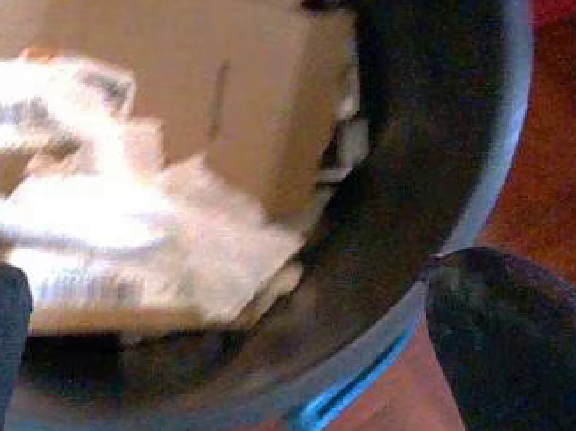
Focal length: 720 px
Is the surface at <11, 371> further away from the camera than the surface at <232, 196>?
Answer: no
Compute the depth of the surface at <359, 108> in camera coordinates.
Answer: 37.3 cm
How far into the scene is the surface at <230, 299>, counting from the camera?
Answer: 33.2 cm
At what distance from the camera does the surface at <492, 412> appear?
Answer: 8.8 cm
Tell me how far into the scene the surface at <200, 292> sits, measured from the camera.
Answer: 33.1 cm
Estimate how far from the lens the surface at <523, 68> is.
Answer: 27.3 cm
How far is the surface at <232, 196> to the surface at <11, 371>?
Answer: 26.4 cm
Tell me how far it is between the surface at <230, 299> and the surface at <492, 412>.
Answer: 25.0 cm
